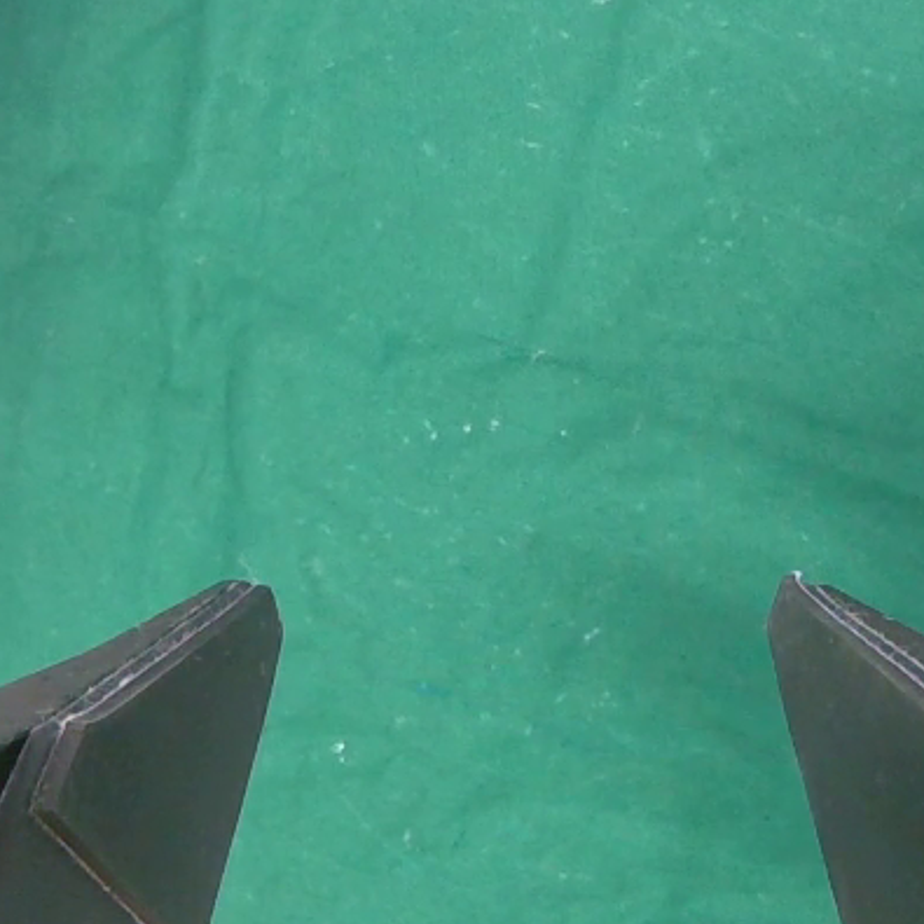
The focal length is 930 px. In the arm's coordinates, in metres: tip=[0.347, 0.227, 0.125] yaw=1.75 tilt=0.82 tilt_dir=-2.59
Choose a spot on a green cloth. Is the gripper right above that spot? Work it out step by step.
Green cloth: at (506, 288)
Spot straight below the gripper: (665, 496)
Error right in the picture ~ -0.049 m
Error up in the picture ~ 0.058 m
Picture right, in the arm's axes = (cos(yaw), sin(yaw)) = (cos(1.75), sin(1.75)) = (-0.178, 0.984)
Picture up, in the arm's axes = (-sin(yaw), cos(yaw)) = (-0.984, -0.178)
Move = error right * picture right + error up * picture up = -0.049 * (-0.178, 0.984) + 0.058 * (-0.984, -0.178) = (-0.048, -0.059) m
Target = tip + move = (0.347, 0.227) + (-0.048, -0.059) = (0.299, 0.168) m
Distance to move = sqrt((-0.048)**2 + (-0.059)**2) = 0.076 m
Lined up (within 0.02 m)? 0.076 >= 0.02, so no
